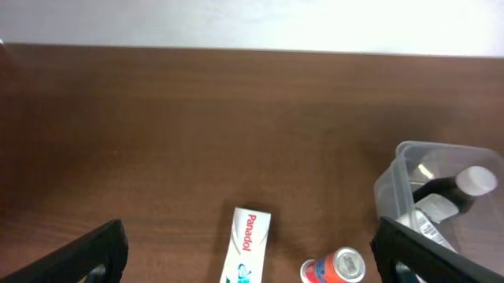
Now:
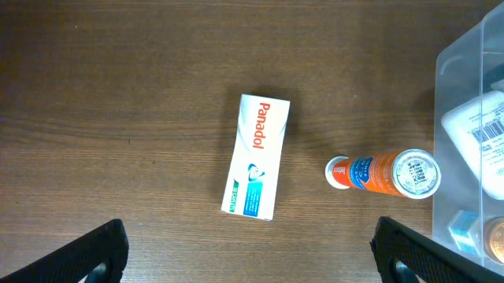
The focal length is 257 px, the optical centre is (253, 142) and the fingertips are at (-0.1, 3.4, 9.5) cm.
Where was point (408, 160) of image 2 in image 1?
[343, 255]
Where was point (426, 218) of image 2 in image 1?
out of view
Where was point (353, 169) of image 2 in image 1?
[316, 266]
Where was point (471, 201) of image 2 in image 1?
out of view
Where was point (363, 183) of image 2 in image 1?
[323, 276]
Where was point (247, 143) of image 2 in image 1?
[238, 246]
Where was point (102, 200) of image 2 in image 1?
out of view
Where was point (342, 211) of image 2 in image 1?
out of view
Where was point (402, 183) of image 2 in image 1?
[341, 271]
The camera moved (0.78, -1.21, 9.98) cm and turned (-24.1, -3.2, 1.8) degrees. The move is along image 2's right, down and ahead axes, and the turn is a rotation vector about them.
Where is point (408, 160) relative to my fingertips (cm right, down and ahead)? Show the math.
Same point in image 1: (343, 255)
Lens distortion: small
Corrected for the turn = (343, 255) rotated by (24.1, 3.2, -1.8) degrees = (353, 139)
Parallax in x = 353 - 408 = -55 px
Pixels from centre = 353 - 253 = 100 px
Depth = (focal length · move right - pixels from centre · move ahead) / parallax = (257 · 0.78 - 100 · 9.98) / (-55) = (200.46 - 998) / (-55) = -797.54 / (-55) = 14.5 cm
Right of the camera ≈ 8.9 cm
Down from the camera ≈ 1.1 cm
Offset = (right, down, depth) - fingertips = (8.9, 1.1, 14.5) - (-0.1, 3.4, 9.5) = (9.0, -2.3, 5.0) cm
Would closing now pinch that exact spot? no
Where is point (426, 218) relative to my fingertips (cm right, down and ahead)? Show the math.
Same point in image 1: out of view, so can't triangulate
Depth by eye ≈ 26.7 cm
Right of the camera ≈ 18.3 cm
Down from the camera ≈ 8.1 cm
Offset = (right, down, depth) - fingertips = (18.3, 8.1, 26.7) - (-0.1, 3.4, 9.5) = (18.4, 4.7, 17.2) cm
Would closing now pinch that exact spot? no
